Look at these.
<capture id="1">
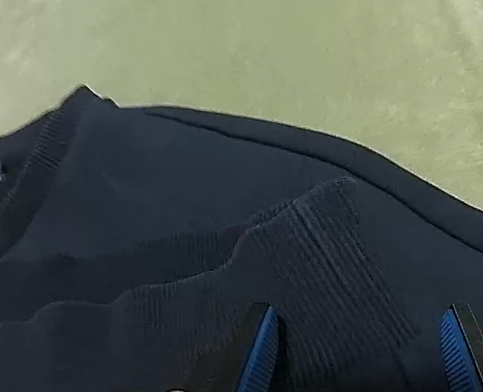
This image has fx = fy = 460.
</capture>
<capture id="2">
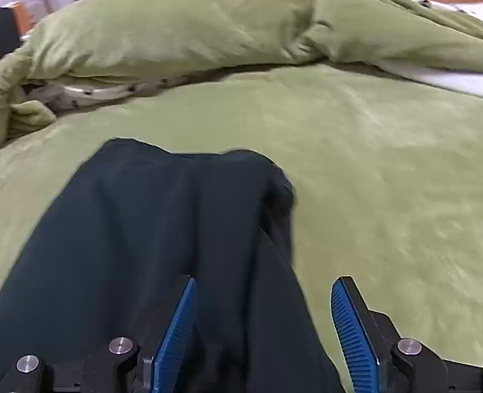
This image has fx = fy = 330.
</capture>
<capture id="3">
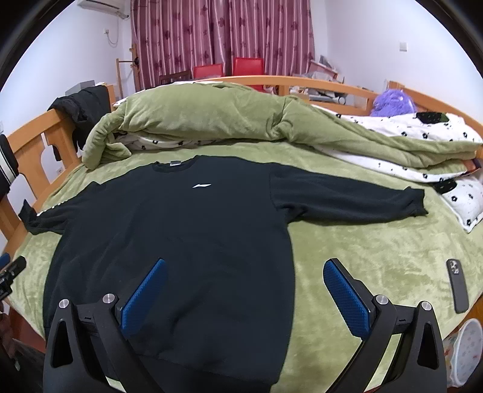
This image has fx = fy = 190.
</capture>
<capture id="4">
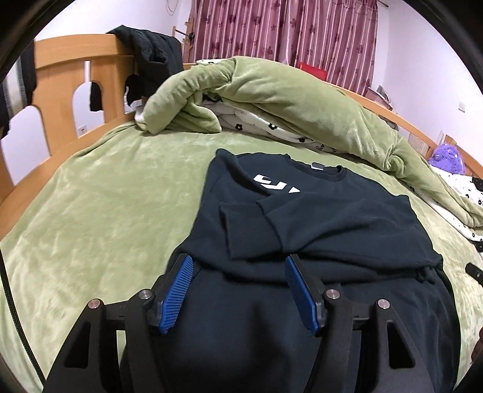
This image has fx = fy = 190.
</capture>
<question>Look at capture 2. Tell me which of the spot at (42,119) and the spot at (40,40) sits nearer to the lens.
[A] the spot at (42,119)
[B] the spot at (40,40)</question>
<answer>[B] the spot at (40,40)</answer>
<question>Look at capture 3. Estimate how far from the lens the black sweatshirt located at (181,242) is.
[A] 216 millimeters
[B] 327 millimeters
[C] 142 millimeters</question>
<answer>[B] 327 millimeters</answer>
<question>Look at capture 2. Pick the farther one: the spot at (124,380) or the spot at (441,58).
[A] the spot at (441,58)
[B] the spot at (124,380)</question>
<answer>[A] the spot at (441,58)</answer>
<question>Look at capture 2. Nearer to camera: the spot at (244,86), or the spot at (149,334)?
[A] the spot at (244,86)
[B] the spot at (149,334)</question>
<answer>[B] the spot at (149,334)</answer>
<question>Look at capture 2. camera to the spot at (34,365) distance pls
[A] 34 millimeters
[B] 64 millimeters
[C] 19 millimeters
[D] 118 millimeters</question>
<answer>[B] 64 millimeters</answer>
